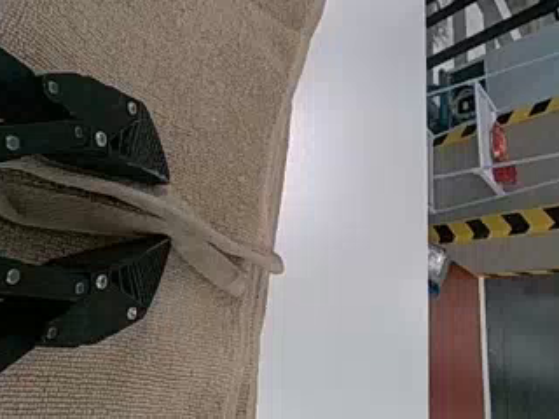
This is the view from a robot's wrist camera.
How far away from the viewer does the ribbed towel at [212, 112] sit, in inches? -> 9.8 inches
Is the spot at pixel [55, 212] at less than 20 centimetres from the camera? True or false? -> true
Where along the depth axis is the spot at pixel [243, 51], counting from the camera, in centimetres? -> 27.6 centimetres
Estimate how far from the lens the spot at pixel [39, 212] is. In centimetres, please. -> 16.5 centimetres
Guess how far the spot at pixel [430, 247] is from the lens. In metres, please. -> 2.002 metres
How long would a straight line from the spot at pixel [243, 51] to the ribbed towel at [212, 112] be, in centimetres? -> 6.1 centimetres
